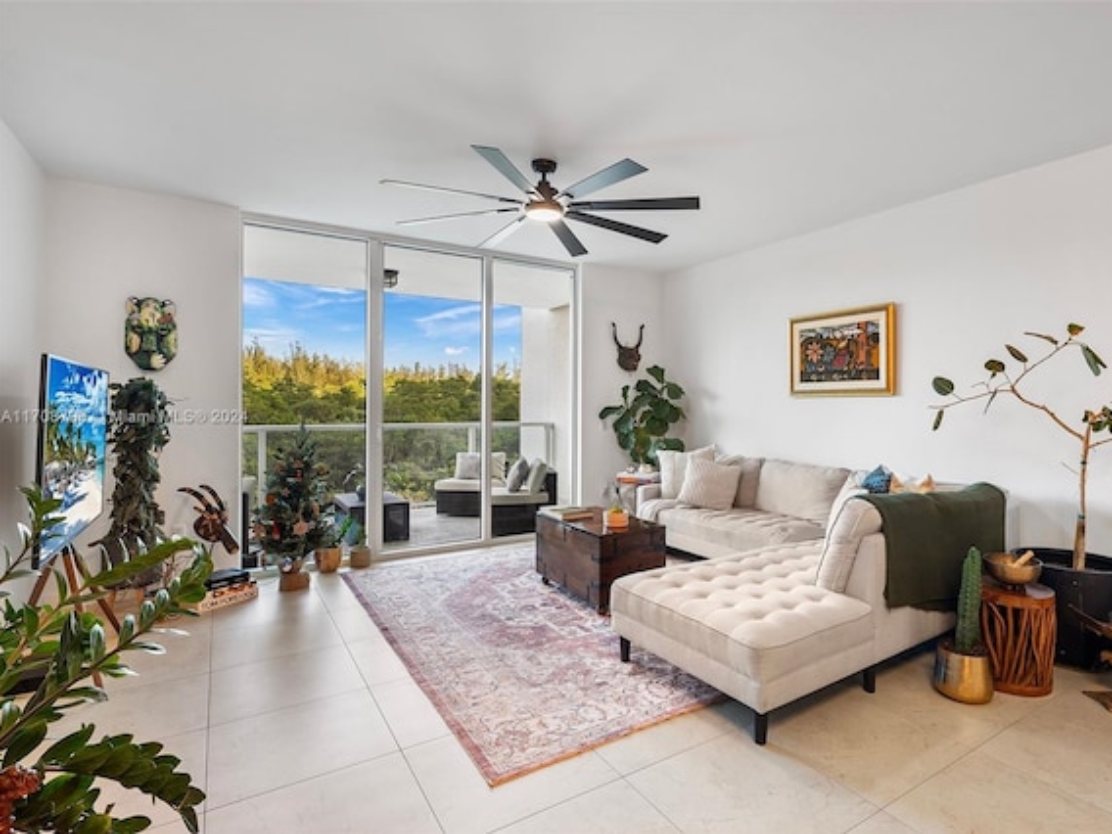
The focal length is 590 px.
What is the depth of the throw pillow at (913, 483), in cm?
367.4
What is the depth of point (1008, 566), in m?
2.76
